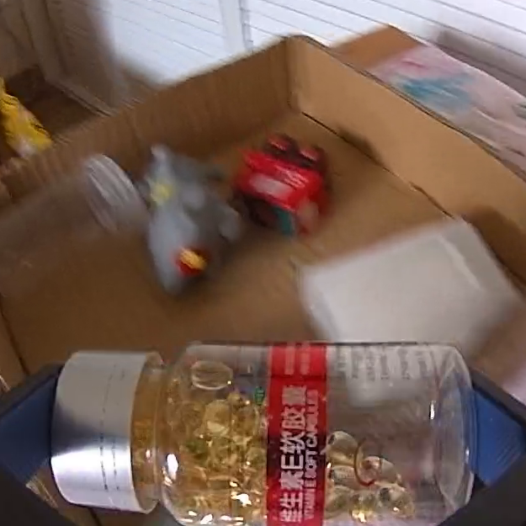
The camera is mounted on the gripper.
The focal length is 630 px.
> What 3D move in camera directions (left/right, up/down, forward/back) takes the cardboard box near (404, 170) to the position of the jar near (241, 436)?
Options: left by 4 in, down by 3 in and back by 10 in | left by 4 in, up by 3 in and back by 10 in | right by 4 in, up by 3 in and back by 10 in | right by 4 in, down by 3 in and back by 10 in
left by 4 in, down by 3 in and back by 10 in
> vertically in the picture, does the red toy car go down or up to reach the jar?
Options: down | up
down
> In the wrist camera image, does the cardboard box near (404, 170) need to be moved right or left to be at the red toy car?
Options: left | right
left
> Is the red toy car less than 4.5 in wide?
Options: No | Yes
Yes
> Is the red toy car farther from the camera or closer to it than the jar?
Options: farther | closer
farther
